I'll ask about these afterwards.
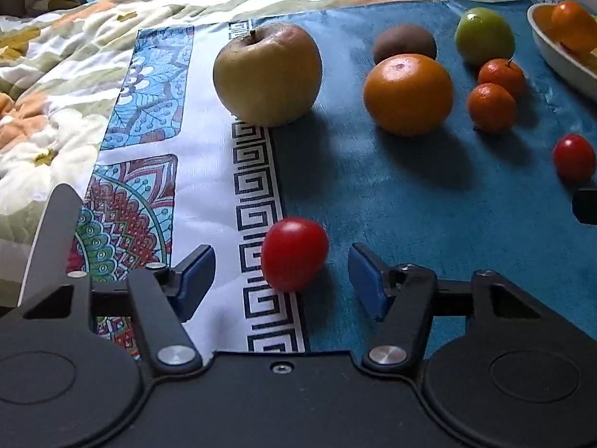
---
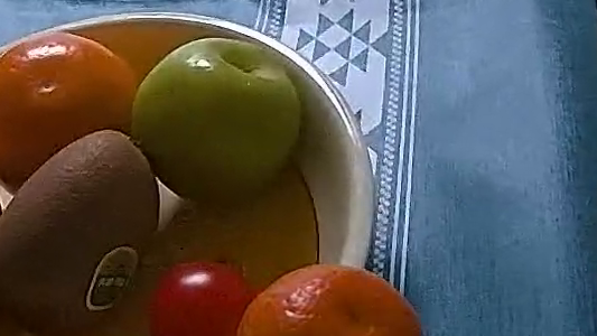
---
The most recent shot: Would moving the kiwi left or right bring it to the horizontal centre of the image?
Right
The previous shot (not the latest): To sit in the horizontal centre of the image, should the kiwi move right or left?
Left
